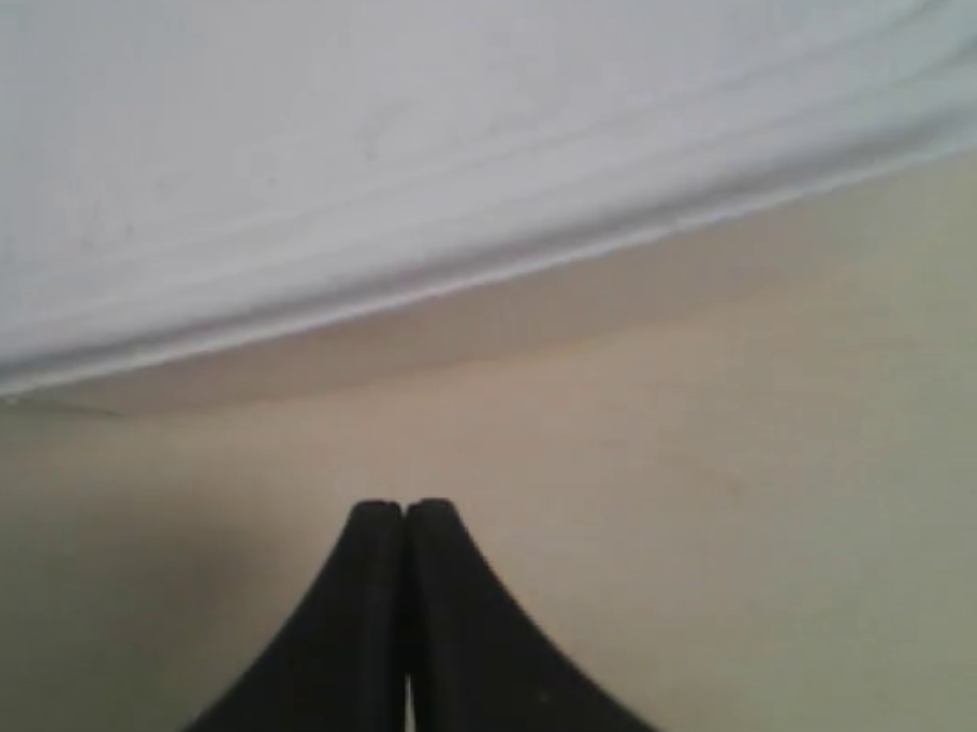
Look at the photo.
lateral gap from the jaws to the white container near (362, 98) (cm) = left 0.6
the white container near (362, 98) ahead of fingertips along the gripper's axis (cm) = 3.0
Up/down to aim the jaws at the white container near (362, 98) (camera frame) = up
